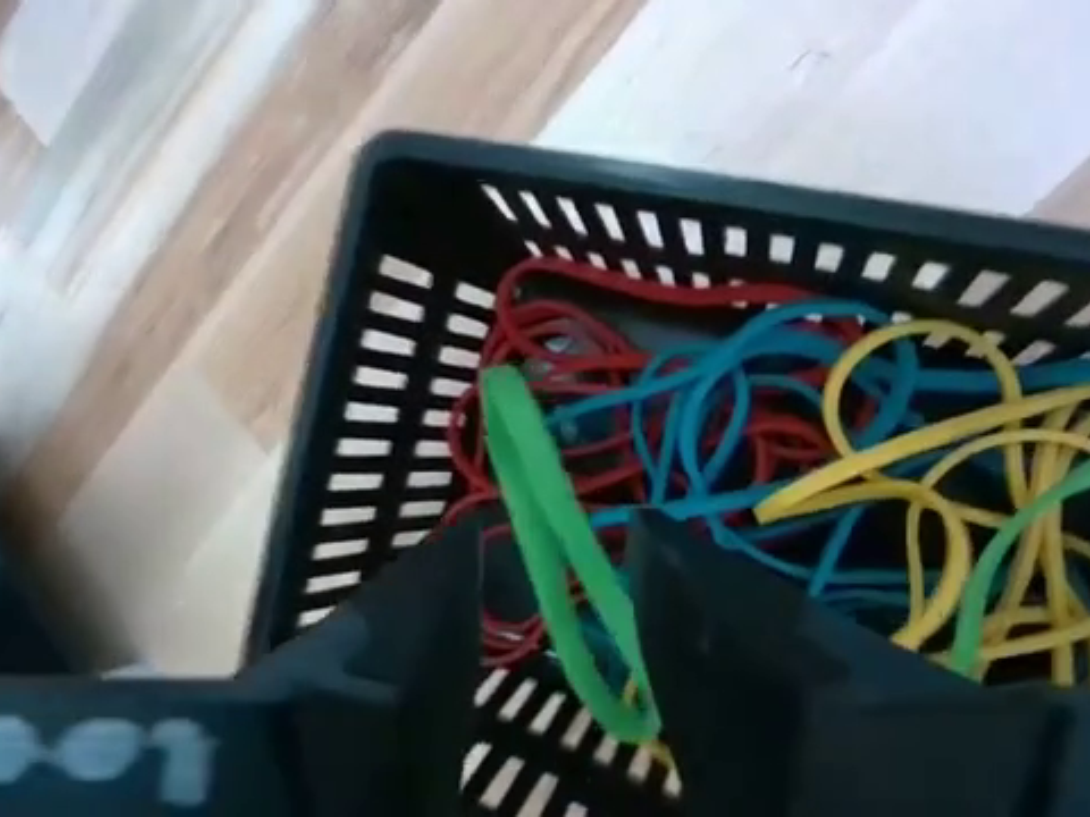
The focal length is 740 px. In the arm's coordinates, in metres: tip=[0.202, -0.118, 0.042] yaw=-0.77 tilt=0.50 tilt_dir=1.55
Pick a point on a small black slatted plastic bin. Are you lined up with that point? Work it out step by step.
Small black slatted plastic bin: at (459, 205)
Where the gripper would land: (594, 524)
Error right in the picture ~ -0.024 m
Error up in the picture ~ 0.058 m
Picture right, in the arm's axes = (cos(yaw), sin(yaw)) = (cos(-0.77), sin(-0.77)) = (0.718, -0.696)
Picture up, in the arm's axes = (-sin(yaw), cos(yaw)) = (0.696, 0.718)
Move = error right * picture right + error up * picture up = -0.024 * (0.718, -0.696) + 0.058 * (0.696, 0.718) = (0.023, 0.058) m
Goal = tip + move = (0.202, -0.118) + (0.023, 0.058) = (0.225, -0.060) m
Distance to move = sqrt(0.023**2 + 0.058**2) = 0.062 m
Lined up (within 0.02 m)? 0.062 >= 0.02, so no
